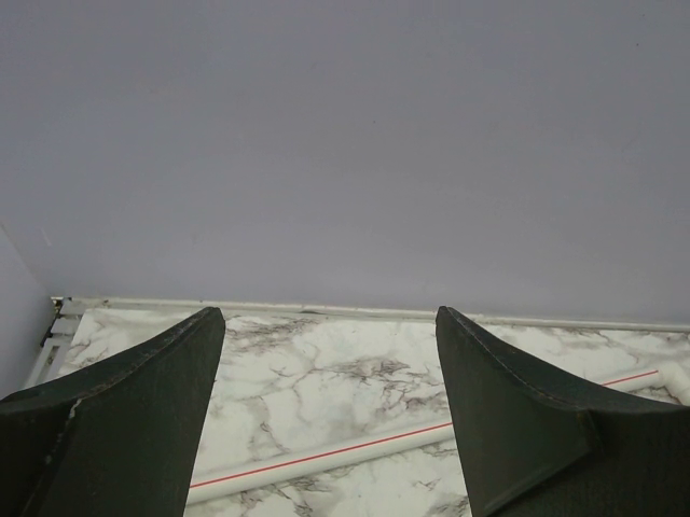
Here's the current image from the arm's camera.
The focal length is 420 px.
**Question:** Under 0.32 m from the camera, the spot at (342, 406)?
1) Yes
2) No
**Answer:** 2

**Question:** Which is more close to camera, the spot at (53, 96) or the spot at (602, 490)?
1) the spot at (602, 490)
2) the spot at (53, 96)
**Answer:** 1

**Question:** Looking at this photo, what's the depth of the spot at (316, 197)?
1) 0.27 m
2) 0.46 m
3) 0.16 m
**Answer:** 2

